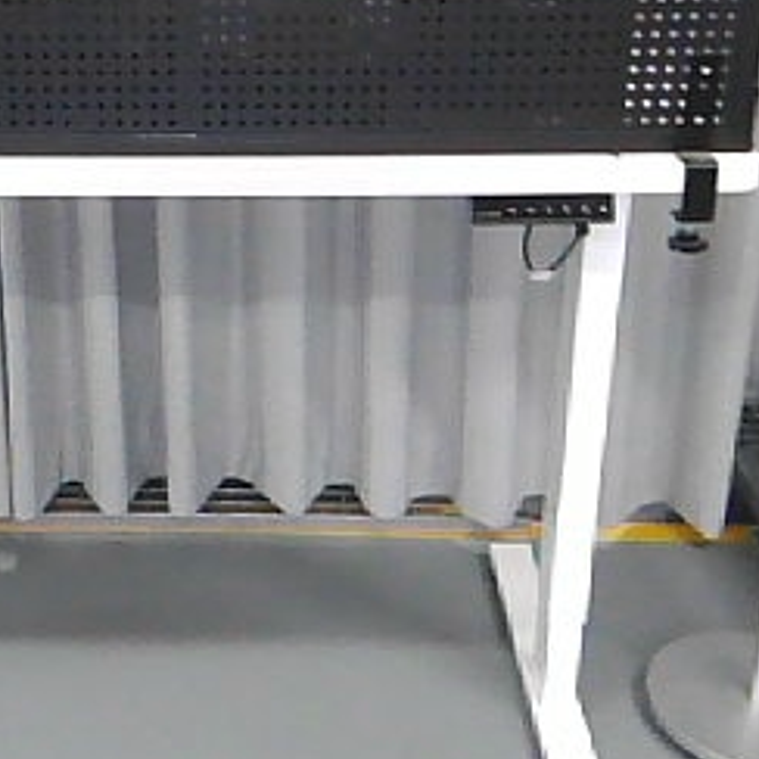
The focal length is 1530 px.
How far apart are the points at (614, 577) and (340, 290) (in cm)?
57.5
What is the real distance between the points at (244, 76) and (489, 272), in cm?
86.5
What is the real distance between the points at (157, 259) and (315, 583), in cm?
52.7
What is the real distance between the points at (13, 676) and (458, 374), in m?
0.782
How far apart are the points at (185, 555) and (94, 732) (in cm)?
41.6
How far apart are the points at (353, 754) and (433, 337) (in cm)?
65.2
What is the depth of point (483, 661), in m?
2.079
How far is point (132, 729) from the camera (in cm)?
198.1
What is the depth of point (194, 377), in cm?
225.3
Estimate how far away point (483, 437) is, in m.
2.263
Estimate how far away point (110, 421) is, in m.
2.295
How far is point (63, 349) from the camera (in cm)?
230.8
